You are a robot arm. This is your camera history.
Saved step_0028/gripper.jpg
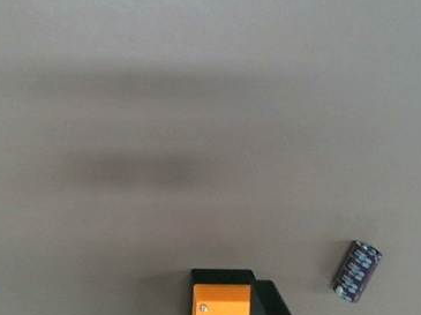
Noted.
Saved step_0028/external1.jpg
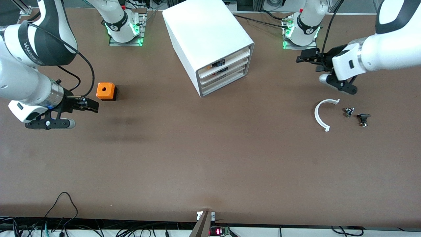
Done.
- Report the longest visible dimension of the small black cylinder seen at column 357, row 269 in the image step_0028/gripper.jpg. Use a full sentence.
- Physically, the small black cylinder seen at column 357, row 269 in the image step_0028/gripper.jpg is about 6.5 cm in length.
